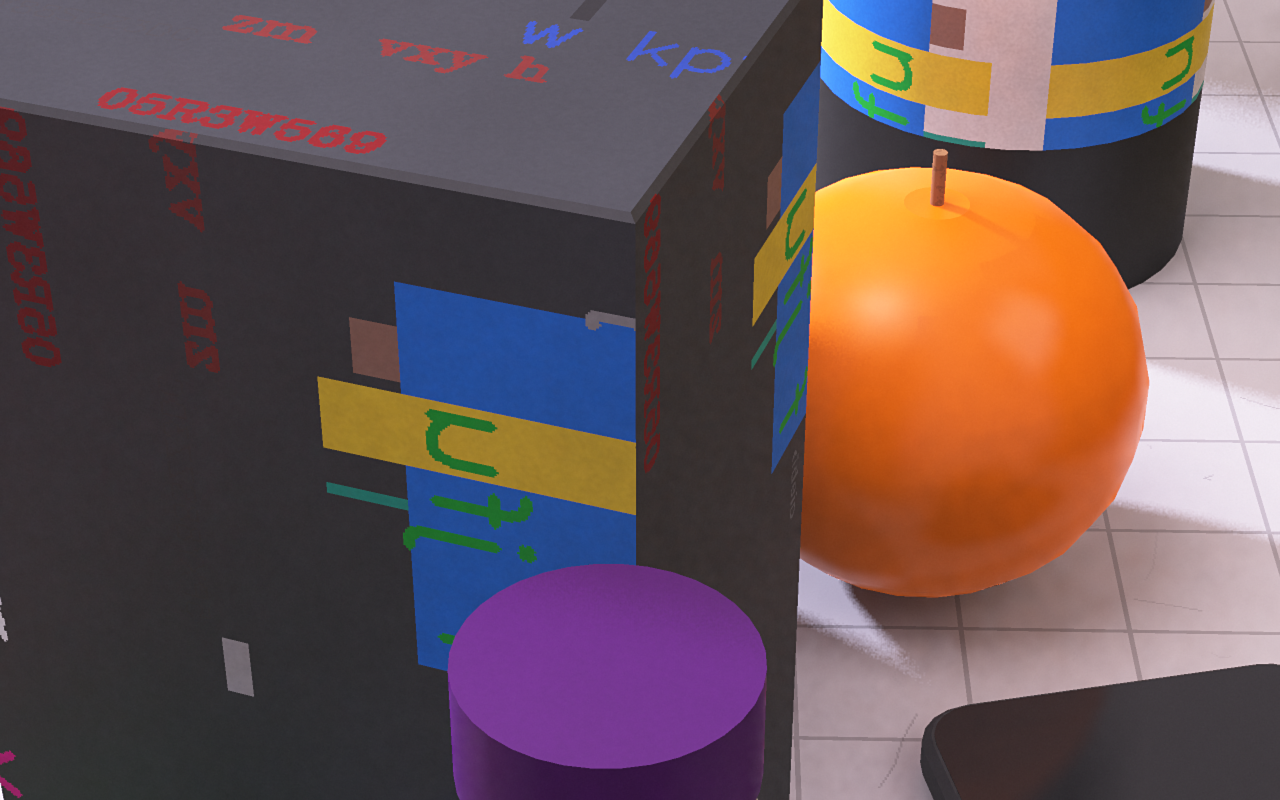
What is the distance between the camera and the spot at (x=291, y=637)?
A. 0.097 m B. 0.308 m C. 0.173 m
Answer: B
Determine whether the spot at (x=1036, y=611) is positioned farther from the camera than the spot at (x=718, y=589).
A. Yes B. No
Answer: A
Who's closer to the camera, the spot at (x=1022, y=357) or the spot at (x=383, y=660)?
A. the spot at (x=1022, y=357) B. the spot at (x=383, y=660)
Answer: B
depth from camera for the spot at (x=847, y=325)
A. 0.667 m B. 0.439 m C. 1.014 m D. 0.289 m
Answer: B
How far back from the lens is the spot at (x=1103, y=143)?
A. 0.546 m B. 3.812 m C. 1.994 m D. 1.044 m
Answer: A
